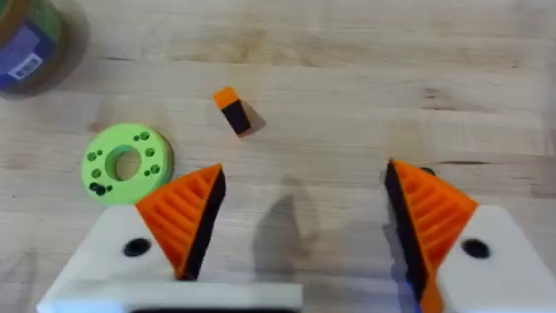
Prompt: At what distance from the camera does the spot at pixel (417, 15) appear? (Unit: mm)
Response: Roughly 417 mm from the viewpoint.

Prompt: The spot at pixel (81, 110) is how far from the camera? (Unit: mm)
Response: Looks like 417 mm.

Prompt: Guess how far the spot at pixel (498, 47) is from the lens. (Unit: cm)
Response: The spot at pixel (498, 47) sits about 40.1 cm away.

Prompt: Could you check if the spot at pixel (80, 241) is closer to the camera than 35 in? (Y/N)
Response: Y

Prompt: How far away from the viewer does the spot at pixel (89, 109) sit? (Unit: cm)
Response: The spot at pixel (89, 109) sits about 41.7 cm away.

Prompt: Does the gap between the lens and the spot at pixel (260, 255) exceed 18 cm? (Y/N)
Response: Y

